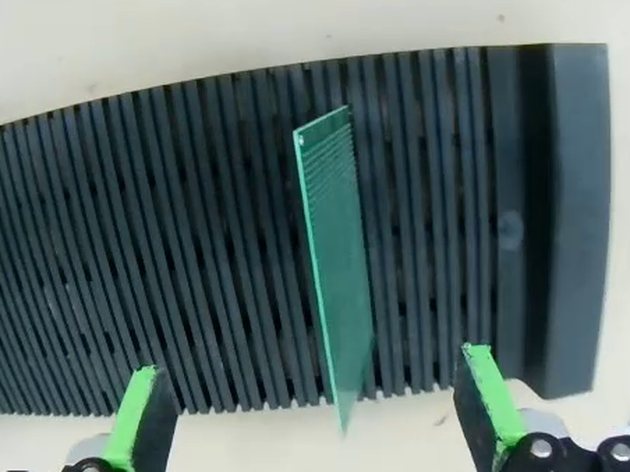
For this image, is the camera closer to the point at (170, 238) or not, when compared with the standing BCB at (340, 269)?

No.

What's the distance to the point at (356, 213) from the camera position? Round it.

Along the camera's viewing axis, the point at (356, 213) is 22 cm out.

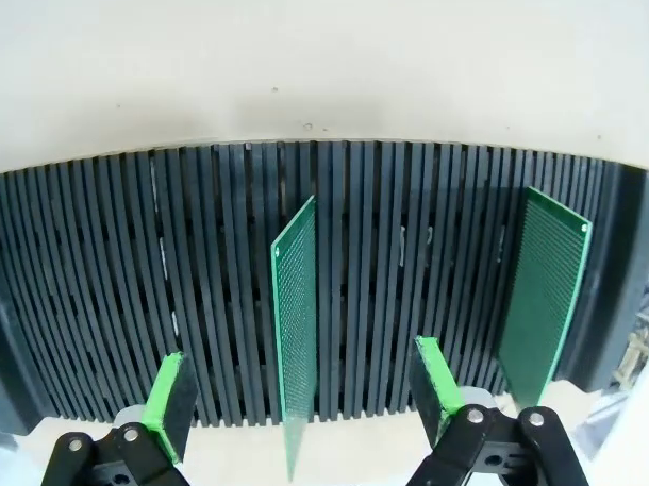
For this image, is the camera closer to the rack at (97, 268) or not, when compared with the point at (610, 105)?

Yes.

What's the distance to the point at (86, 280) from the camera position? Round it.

Along the camera's viewing axis, the point at (86, 280) is 18 cm out.

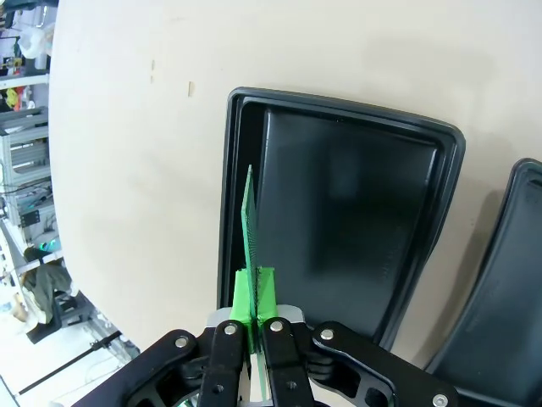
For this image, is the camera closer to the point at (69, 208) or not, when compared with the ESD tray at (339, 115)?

No.

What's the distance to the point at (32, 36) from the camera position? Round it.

Along the camera's viewing axis, the point at (32, 36) is 111 cm out.

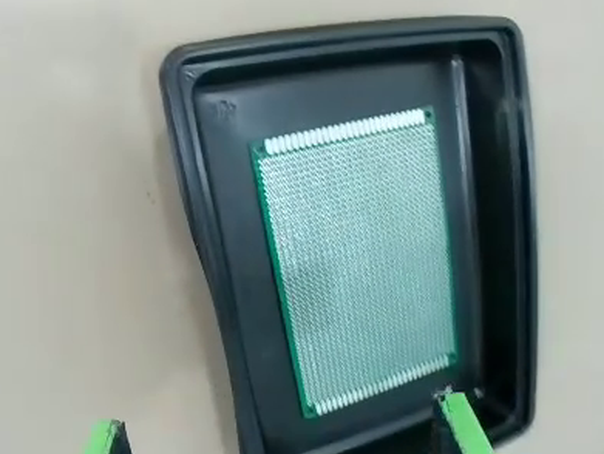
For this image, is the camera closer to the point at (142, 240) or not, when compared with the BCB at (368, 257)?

Yes.

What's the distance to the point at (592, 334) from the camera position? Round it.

Along the camera's viewing axis, the point at (592, 334) is 29 cm out.

